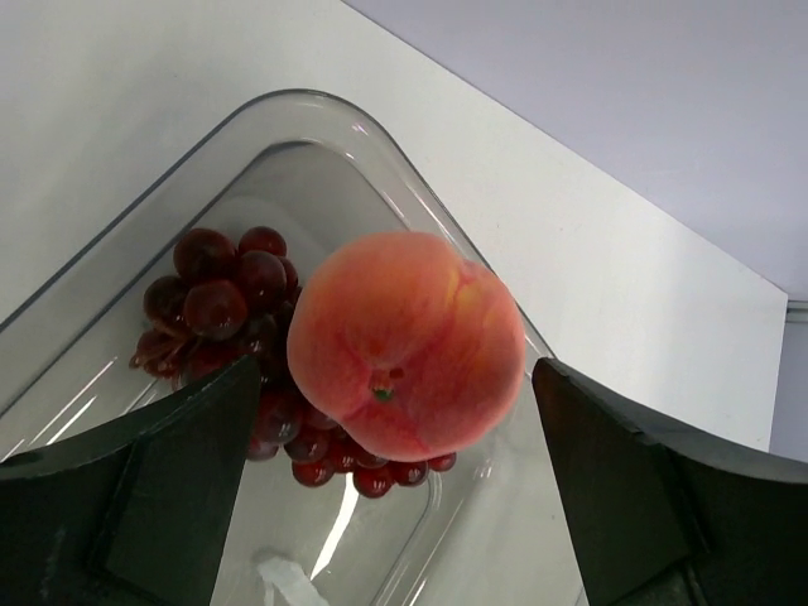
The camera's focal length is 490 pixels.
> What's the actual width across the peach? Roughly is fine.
about 75 millimetres
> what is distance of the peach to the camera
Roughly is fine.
about 146 millimetres
